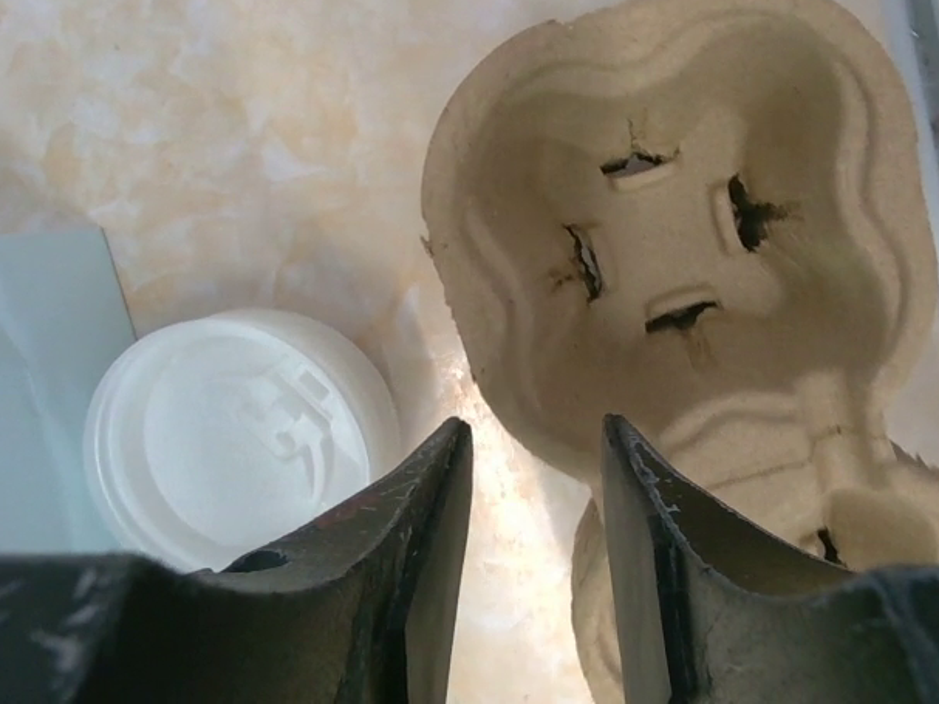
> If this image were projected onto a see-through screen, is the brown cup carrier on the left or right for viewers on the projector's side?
right
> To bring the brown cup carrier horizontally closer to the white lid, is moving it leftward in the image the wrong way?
no
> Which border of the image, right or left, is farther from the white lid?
right
